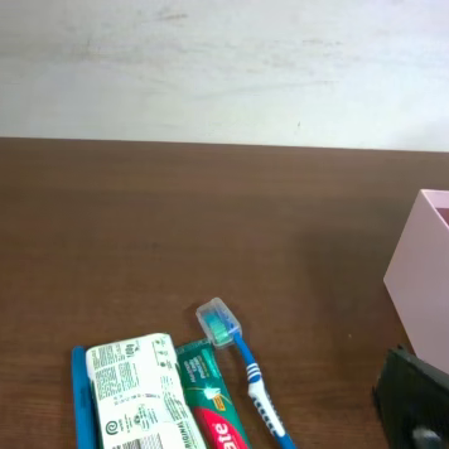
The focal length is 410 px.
Q1. Homework: in the wrist camera image, how far above or below the gripper axis is the toothpaste tube at pixel [208, 397]?
A. 12.9 cm up
B. 12.9 cm down
A1. B.

Q2. Which direction and how far sideways to align the fingertips with the toothbrush at pixel [220, 322]?
A. 2.8 cm to the left
B. 2.8 cm to the right
A2. B.

Q3. how much to nudge the hand left or right for the toothpaste tube at pixel [208, 397]
A3. 1.6 cm to the right

Q4. Teleop check — nudging the hand 8 cm forward, would it still be short of the toothpaste tube at pixel [208, 397]?
A. No
B. Yes
A4. B.

Q5. The toothbrush at pixel [220, 322]: still ahead of the fingertips after they advance 10 cm in the direction they face?
A. No
B. Yes
A5. B.

